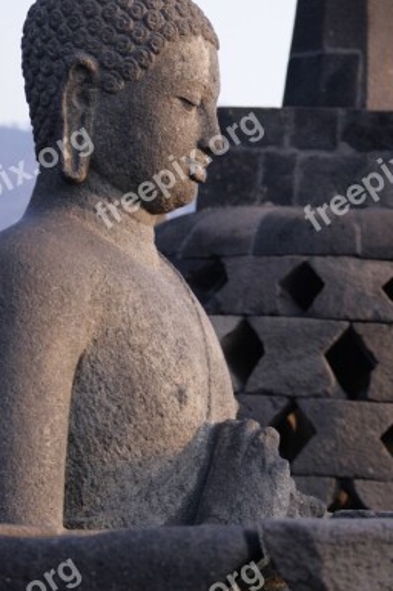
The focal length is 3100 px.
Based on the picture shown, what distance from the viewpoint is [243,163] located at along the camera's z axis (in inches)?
606

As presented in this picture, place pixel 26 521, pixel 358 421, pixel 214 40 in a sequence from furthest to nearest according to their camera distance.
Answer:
1. pixel 358 421
2. pixel 214 40
3. pixel 26 521

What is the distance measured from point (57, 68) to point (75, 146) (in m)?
0.18

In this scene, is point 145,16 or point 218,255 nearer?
point 145,16

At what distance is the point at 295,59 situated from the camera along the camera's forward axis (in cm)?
1606

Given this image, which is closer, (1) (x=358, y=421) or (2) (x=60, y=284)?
(2) (x=60, y=284)

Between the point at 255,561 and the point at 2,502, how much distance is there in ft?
2.77

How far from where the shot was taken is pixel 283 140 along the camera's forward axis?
50.0 feet

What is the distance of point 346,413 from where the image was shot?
551 inches

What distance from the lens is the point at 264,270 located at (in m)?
14.4

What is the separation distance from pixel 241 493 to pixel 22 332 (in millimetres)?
580

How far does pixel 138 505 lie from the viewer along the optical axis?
20.6 feet

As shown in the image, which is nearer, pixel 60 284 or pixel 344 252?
pixel 60 284

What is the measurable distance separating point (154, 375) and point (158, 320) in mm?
162

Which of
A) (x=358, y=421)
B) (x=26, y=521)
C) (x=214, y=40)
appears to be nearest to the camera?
(x=26, y=521)

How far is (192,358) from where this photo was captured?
21.4ft

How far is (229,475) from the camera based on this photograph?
6296 millimetres

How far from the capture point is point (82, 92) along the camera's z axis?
22.0 feet

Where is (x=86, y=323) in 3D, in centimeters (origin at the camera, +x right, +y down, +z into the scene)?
(-22, 6, 622)

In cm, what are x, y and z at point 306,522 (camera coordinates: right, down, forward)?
(18, 38, 513)

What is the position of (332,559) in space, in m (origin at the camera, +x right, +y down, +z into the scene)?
(0.23, 0.44, 5.14)

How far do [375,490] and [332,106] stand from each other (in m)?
2.60

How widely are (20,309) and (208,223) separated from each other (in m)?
9.02
